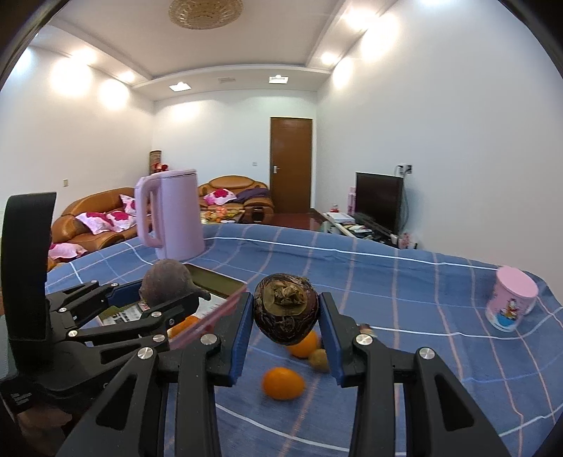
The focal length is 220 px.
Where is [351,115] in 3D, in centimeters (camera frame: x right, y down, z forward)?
(87.7, -164.5, 235.6)

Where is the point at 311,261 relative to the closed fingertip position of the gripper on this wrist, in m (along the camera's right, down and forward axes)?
(0.057, 0.004, 0.310)

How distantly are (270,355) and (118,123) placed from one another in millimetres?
4144

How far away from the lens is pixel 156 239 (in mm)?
447

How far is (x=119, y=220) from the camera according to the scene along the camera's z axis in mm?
2018

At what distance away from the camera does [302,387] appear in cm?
17.3

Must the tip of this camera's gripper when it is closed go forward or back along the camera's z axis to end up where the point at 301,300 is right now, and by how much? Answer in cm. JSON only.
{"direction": "back", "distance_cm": 2.2}

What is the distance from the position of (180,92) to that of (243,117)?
5.082 ft

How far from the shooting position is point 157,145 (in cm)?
371.1

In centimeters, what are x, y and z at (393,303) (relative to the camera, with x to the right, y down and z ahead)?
(18.7, 10.5, 32.3)

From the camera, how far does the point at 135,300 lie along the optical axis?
0.518 ft

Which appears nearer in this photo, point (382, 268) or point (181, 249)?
point (382, 268)

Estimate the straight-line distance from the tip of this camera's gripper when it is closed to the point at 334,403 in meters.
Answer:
0.137

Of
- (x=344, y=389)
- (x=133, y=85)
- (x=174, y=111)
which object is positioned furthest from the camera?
(x=174, y=111)

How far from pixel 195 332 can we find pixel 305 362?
0.129 metres

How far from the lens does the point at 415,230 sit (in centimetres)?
142.0

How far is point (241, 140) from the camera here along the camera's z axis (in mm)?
3955

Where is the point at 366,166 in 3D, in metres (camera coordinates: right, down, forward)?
(0.911, -0.828, 2.155)

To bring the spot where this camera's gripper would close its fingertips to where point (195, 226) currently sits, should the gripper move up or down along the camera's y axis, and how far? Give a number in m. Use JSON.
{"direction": "up", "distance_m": 0.075}

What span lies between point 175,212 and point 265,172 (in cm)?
399.2

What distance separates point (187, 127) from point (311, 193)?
301.4cm

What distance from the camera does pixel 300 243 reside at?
1.540 feet

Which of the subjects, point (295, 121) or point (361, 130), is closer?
point (361, 130)

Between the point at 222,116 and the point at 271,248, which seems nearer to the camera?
the point at 271,248

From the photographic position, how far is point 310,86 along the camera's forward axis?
3526mm

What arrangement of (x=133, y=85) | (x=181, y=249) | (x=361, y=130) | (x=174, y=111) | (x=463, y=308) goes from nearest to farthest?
(x=463, y=308), (x=181, y=249), (x=361, y=130), (x=133, y=85), (x=174, y=111)

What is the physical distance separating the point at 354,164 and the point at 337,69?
1.763 meters
